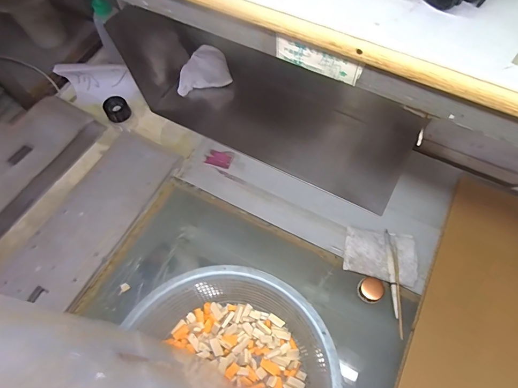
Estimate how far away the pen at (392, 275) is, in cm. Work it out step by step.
Edges: (389, 232), (397, 319)
Real span parallel to the image plane ≈ 13.2 cm
Span in the image = √((397 - 389)² + (319 - 232)²) = 87 px
Focal length ≈ 330 px
Depth = focal length · real span / span in the image = 330 · 13.2 / 87 = 50.1 cm
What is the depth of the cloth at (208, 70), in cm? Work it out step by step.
Edges: (177, 92), (232, 78)
Real span parallel to the image plane ≈ 11.0 cm
Span in the image = √((232 - 177)² + (92 - 78)²) = 57 px
Depth = focal length · real span / span in the image = 330 · 11.0 / 57 = 63.7 cm
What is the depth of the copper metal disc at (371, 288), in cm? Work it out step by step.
Edges: (357, 289), (385, 289)
Real span parallel to the image plane ≈ 4.1 cm
Span in the image = 385 - 357 = 28 px
Depth = focal length · real span / span in the image = 330 · 4.1 / 28 = 48.3 cm
